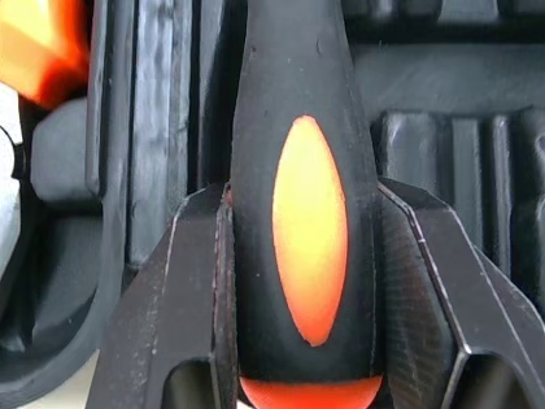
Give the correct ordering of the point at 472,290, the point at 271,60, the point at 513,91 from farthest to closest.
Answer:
the point at 513,91, the point at 271,60, the point at 472,290

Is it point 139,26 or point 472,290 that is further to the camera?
point 139,26

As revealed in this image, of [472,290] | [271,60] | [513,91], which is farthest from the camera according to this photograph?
[513,91]

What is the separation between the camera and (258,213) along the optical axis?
0.077 m

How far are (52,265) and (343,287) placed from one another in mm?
77

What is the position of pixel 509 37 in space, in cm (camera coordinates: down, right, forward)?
(-4.0, 5.7, 12.1)

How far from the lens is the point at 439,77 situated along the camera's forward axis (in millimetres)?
120

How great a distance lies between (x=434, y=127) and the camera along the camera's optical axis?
0.371 ft

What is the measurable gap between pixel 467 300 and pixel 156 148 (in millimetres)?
69

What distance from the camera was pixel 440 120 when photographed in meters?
0.115

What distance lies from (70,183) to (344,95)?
6.4cm

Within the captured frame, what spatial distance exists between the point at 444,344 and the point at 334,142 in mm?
35

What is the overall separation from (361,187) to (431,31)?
0.062 meters

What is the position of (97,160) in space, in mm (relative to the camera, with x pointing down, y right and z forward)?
(-9, -37, 107)

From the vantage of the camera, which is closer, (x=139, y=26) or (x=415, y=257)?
(x=415, y=257)

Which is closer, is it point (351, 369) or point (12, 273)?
point (351, 369)

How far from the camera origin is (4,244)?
113mm

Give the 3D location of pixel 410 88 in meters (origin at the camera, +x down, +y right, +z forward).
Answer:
(-0.027, 0.033, 0.120)

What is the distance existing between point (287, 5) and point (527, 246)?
70 mm

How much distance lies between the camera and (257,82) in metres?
0.086

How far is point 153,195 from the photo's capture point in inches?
4.07

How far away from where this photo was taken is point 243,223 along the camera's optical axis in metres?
0.078

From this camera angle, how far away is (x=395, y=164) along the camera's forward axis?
11.1 cm
